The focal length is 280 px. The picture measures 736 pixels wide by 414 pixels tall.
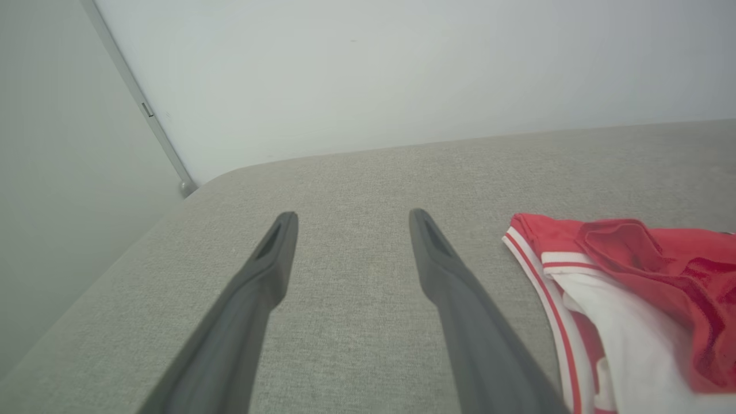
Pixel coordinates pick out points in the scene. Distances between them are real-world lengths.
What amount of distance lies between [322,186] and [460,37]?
1.324 feet

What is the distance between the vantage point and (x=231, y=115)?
2.308ft

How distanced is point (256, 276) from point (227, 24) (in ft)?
2.27

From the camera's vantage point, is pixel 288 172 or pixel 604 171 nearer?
pixel 604 171

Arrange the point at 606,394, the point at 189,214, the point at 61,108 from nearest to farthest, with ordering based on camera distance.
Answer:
1. the point at 606,394
2. the point at 189,214
3. the point at 61,108

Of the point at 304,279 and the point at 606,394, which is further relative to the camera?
the point at 304,279

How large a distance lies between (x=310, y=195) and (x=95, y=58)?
0.66 metres

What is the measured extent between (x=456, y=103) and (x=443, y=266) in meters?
0.59

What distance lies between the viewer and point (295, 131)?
702mm

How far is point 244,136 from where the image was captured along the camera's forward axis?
0.73 m

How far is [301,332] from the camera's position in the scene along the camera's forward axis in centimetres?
20.8

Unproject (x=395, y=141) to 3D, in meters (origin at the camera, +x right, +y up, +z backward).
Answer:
(0.067, 0.135, -0.671)

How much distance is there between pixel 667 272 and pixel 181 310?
35.6cm

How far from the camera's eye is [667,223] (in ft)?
0.74

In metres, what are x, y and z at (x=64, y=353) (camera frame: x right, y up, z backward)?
(-0.276, -0.143, -0.234)

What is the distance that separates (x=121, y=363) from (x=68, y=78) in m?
0.65

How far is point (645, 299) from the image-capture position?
0.15 metres

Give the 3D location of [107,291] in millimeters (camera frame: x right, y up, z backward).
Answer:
(-290, -105, -297)

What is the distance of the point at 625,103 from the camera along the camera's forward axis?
1.790 ft

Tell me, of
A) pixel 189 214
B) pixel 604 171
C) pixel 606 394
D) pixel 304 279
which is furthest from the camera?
pixel 189 214

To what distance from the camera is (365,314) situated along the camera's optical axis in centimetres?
21.1

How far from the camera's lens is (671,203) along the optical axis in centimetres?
24.4

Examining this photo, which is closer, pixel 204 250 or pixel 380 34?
pixel 204 250
